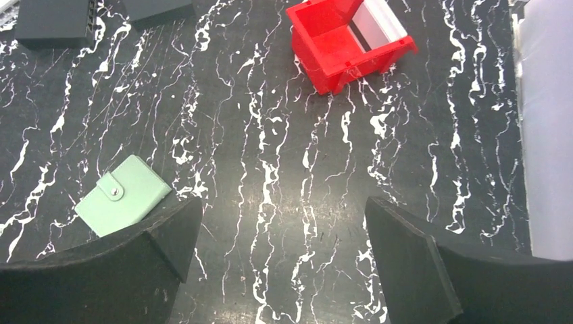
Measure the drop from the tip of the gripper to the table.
27.2 cm.
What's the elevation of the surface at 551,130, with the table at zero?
2.3 cm.
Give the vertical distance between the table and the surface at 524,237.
0.0 cm.
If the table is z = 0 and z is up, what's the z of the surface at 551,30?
3.7 cm.
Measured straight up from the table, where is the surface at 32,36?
2.2 cm.
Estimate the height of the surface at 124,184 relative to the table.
1.7 cm.
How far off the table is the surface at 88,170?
0.0 cm.
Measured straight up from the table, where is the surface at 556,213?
1.7 cm.
